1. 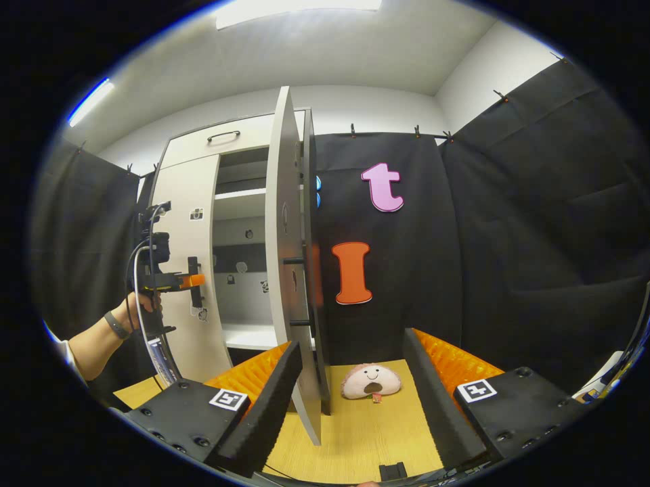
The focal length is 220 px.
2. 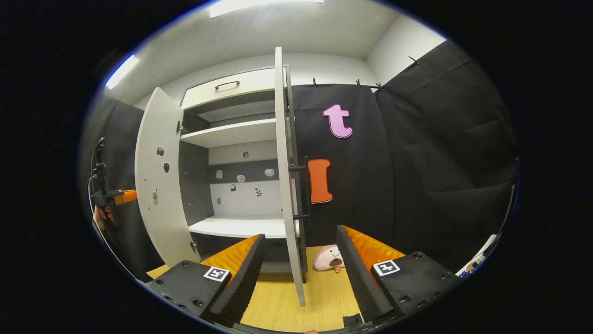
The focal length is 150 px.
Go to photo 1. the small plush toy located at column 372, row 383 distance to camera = 52.6 cm.
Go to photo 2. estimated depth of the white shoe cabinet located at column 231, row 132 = 49.9 cm.
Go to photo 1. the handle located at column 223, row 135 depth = 53.8 cm.
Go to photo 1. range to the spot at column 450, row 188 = 88.6 cm.
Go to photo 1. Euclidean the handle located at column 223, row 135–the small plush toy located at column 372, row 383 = 97.5 cm.
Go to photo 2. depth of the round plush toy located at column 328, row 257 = 53.3 cm.
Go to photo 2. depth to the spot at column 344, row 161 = 86.0 cm.
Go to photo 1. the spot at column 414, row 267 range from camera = 84.9 cm.
